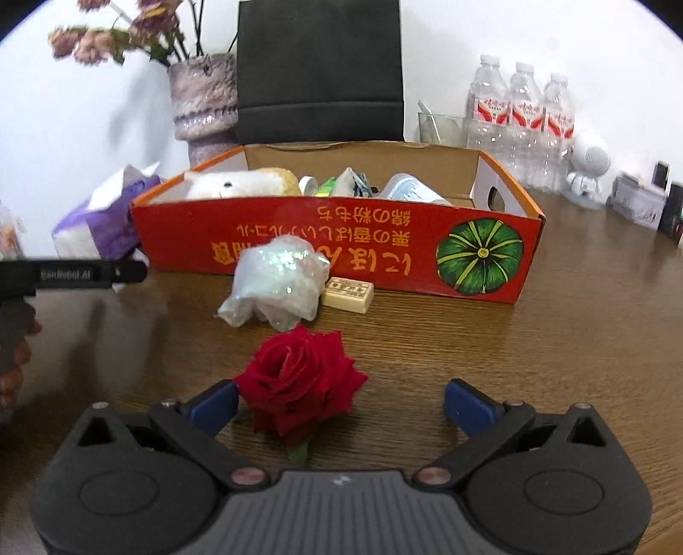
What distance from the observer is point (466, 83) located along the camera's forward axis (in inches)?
15.87

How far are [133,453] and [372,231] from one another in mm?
175

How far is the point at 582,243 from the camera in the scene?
29.6cm

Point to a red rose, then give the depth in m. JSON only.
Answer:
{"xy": [298, 384], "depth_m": 0.126}

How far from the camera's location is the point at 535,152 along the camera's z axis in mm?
405

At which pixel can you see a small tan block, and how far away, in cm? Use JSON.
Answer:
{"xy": [347, 293], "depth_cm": 20.7}

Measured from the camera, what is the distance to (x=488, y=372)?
165 mm

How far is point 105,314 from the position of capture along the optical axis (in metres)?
0.220

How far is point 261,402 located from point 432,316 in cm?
12.5

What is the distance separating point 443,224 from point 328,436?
136 millimetres

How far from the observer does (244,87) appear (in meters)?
0.378

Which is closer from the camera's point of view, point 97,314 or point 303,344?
point 303,344

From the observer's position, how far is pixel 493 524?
0.039 meters

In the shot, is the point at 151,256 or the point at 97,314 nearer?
the point at 97,314

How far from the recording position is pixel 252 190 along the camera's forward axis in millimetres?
230

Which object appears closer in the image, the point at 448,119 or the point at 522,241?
the point at 522,241

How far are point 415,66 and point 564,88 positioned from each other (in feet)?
0.848

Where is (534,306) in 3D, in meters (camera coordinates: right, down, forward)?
(0.145, -0.001, 0.207)

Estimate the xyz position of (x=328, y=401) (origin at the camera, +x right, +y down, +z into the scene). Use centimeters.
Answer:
(-0.5, 3.9, 12.8)
